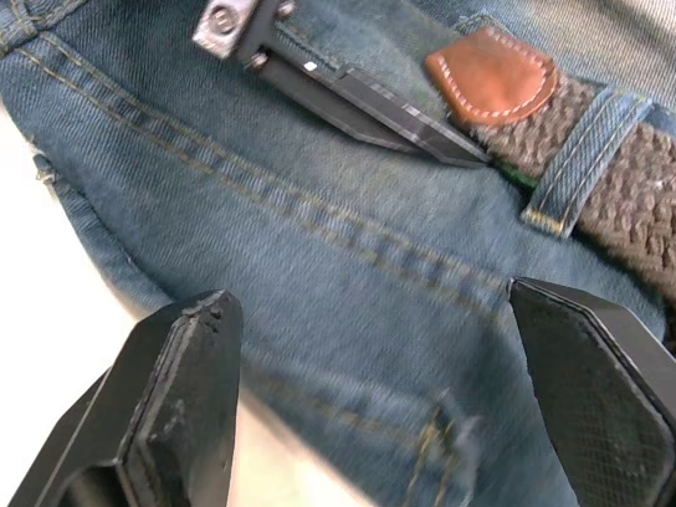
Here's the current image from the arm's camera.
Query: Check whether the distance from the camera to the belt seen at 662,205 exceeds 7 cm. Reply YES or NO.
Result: YES
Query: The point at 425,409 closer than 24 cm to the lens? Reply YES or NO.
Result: YES
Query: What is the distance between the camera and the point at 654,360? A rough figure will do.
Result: approx. 6 cm
